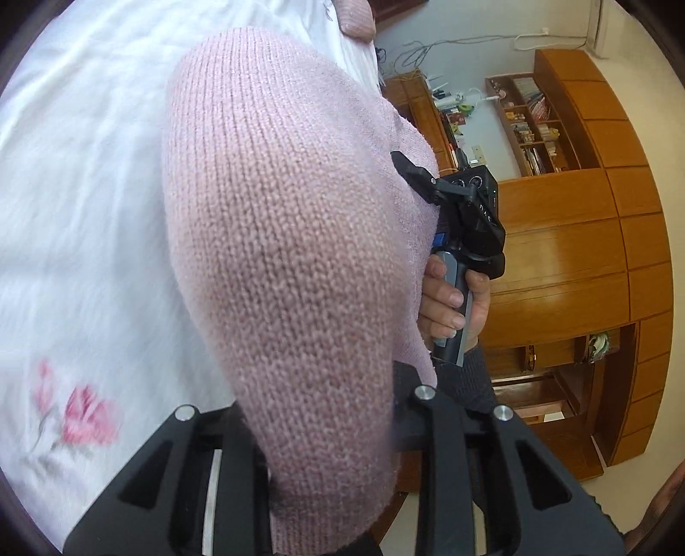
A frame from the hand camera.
- Tell me the depth offset from pixel 180,368 to pixel 559,268. (Unit: meters)
- 1.204 metres
- Tell me the depth offset from pixel 360,392 to pixel 138,375. (Unit: meters)
- 0.049 metres
- So how far away from us is pixel 276,324 in this picture, in meters?
- 0.062 metres
- Camera distance of pixel 178,249, in meters?
- 0.067 metres
- How far off is pixel 273,316 from whoever took this picture, in meters?
- 0.062 metres
